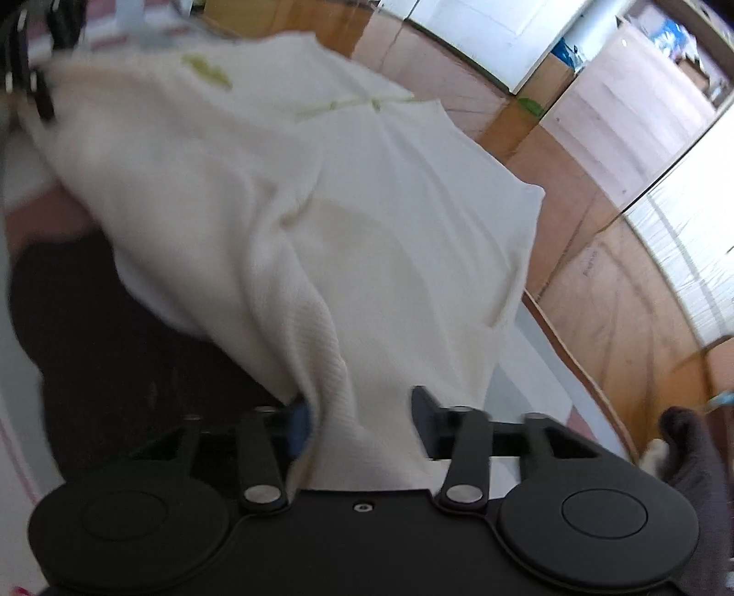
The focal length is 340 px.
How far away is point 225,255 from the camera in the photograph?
0.151 m

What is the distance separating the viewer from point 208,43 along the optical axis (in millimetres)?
349

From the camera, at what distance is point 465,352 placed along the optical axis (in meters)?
0.186

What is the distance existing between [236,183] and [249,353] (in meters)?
0.099

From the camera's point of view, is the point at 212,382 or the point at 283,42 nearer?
the point at 212,382

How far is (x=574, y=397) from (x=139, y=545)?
0.324 m

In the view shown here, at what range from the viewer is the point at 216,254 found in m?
0.150

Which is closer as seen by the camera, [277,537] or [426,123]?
[277,537]

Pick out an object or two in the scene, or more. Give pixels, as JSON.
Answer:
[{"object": "cream garment", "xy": [367, 238]}, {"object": "dark garment", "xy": [697, 468]}]

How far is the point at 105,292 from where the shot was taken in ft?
0.482

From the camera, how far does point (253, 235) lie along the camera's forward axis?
157mm

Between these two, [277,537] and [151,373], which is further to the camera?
[151,373]

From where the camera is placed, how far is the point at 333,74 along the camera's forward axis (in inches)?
15.47

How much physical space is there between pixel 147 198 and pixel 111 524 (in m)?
0.166

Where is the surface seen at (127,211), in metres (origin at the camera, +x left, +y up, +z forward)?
(0.123, 0.056, 0.146)

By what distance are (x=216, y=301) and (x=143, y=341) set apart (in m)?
0.048

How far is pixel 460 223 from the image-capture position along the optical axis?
0.293 meters

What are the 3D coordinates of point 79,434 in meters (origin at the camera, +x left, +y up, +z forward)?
(0.128, -0.056, 0.110)
